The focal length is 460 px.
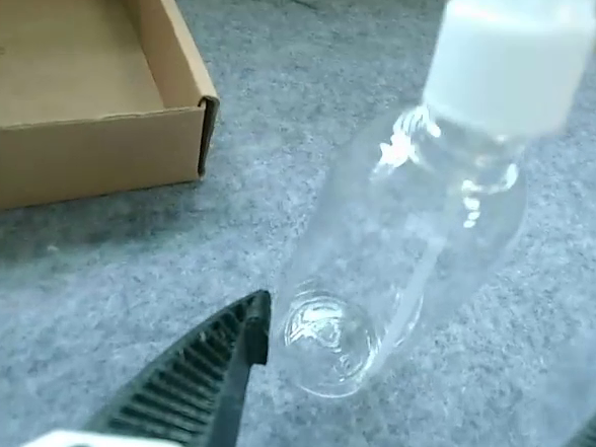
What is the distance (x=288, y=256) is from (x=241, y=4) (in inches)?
7.42

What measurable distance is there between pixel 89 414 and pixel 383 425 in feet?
0.285

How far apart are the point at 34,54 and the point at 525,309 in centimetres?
24.4

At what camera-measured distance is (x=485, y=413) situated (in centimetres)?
15.6

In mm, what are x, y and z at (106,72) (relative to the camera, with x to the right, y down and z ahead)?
(-89, -70, 214)

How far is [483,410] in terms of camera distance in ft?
0.515

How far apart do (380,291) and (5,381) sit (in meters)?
0.124

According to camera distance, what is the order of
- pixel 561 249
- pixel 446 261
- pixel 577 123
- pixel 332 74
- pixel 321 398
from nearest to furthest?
pixel 321 398
pixel 446 261
pixel 561 249
pixel 332 74
pixel 577 123

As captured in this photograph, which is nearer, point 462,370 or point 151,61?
point 462,370

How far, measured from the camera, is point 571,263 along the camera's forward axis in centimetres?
21.2

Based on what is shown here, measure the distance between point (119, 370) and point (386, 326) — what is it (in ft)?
0.299

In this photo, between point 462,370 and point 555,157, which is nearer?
point 462,370

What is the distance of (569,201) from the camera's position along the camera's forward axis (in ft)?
0.793

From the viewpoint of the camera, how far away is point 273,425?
138 mm

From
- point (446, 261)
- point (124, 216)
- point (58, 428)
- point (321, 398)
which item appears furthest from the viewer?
point (446, 261)

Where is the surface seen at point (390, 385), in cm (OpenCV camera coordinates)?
(3.1, 5.4, 15.4)

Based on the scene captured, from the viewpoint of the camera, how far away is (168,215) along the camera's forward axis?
0.175m

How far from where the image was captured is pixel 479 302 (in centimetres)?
18.5

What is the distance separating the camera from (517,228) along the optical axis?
219mm

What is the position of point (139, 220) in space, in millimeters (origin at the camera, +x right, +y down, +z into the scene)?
(-59, -1, 171)

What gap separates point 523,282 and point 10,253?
0.198m

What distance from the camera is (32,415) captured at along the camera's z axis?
12.5 cm

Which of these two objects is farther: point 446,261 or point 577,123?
point 577,123
